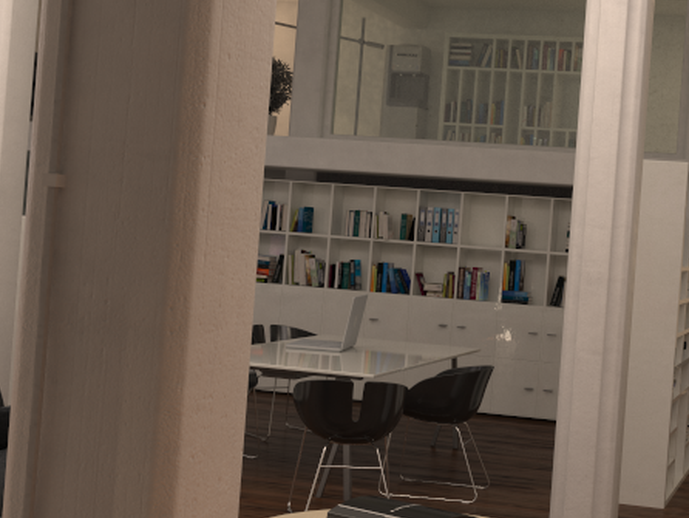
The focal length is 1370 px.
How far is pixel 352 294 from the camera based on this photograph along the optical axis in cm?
1587

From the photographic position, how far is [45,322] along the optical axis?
307 cm

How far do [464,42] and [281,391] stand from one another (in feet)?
15.3

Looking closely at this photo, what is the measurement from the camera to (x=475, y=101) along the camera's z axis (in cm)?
1604

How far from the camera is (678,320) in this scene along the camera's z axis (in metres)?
11.1

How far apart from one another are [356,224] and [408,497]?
5.96 m

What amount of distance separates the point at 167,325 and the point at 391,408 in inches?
250

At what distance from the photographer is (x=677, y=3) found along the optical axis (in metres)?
15.2

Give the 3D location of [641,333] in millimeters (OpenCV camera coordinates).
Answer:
(2318, 584, 10544)

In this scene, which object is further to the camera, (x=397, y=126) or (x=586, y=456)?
(x=397, y=126)

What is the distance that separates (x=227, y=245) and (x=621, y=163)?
20.3ft

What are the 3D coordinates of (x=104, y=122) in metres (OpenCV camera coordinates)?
(-0.51, -0.30, 3.05)

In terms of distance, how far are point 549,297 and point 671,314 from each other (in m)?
4.76

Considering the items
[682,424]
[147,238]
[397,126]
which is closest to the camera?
[147,238]

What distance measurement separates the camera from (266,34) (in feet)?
10.7

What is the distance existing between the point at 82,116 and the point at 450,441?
34.8 feet

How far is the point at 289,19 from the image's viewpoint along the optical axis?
20953 mm

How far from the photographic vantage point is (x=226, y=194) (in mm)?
3142

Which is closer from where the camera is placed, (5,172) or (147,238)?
(147,238)

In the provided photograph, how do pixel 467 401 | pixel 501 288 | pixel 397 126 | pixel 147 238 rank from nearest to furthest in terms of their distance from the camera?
pixel 147 238, pixel 467 401, pixel 501 288, pixel 397 126

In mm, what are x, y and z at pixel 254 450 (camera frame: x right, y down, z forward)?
(-773, 1670, 12214)

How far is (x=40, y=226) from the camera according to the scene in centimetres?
310

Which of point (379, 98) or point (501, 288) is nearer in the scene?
point (501, 288)
